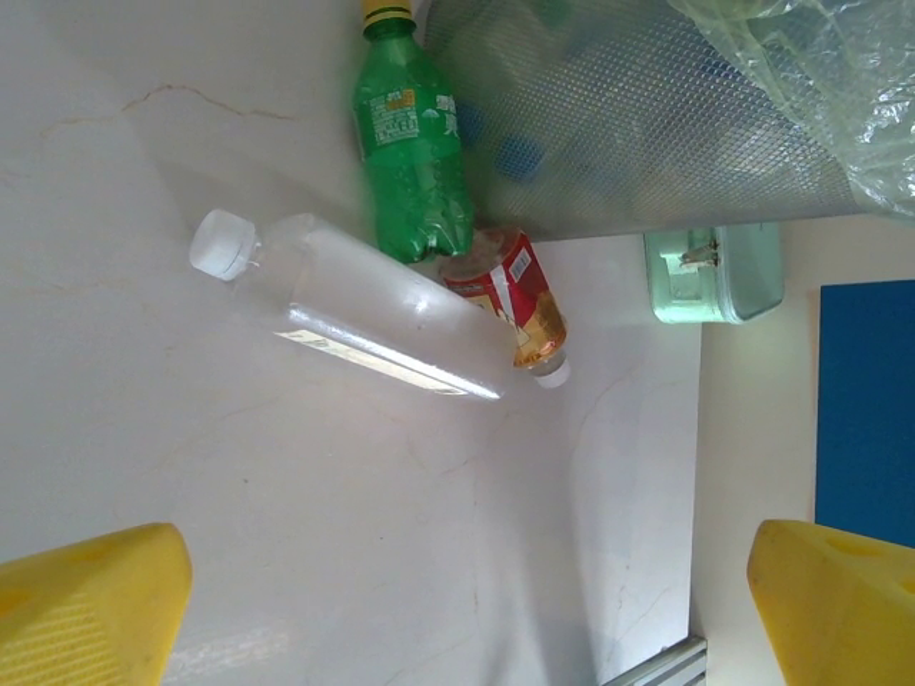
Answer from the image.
Q: Suppose the frame gets spun around a half turn. Would the white cap at (223, 243) then be to the left or right of the green bottle at (405, 100)?
[a] right [b] left
A: [a] right
Q: To put the green bottle at (405, 100) on the opposite side of the white cap at (223, 243) in the camera's view, should it be moved left or right?
[a] left [b] right
A: [a] left
